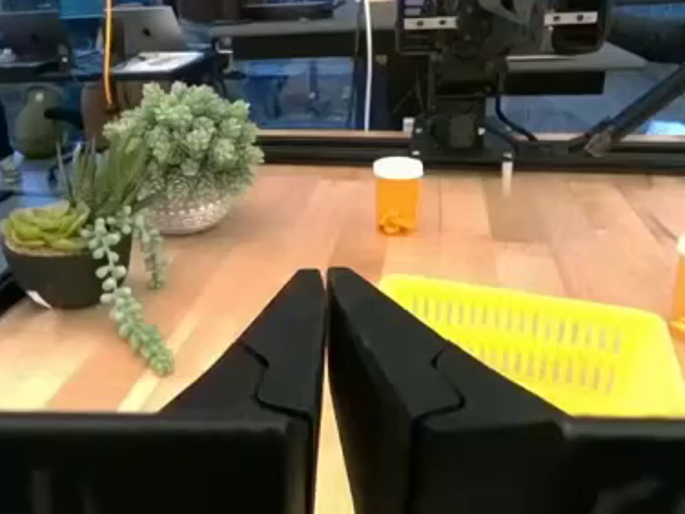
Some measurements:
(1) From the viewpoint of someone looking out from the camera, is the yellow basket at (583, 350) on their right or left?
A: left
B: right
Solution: B
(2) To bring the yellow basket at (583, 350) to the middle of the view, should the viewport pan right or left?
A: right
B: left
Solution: A
